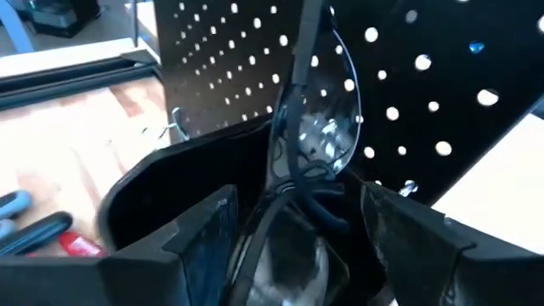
the bin at <195, 178> to the point at <468, 111> straight line:
121 millimeters.
depth reading for the bin at <195, 178>:
136 millimeters.
sensor-to-point at <334, 127> distance:
152 millimeters.
the point at <468, 111> distance from lens:
105 millimeters.
distance between the point at <369, 72> and the point at <367, 49>:
10 millimeters.
the point at <467, 200> or the point at <367, 49> farther away:
The point at <467, 200>.
